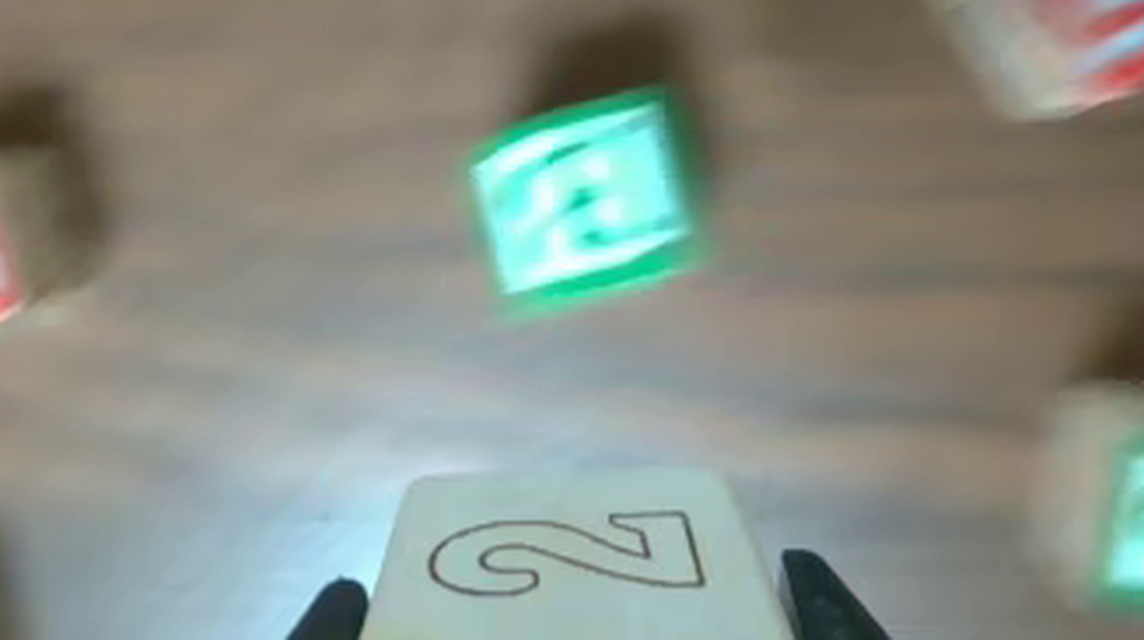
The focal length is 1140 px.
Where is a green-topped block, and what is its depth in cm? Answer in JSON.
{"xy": [578, 180], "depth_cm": 18.6}
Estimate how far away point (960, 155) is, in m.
0.208
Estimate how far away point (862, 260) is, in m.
0.211
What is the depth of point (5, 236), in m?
0.206
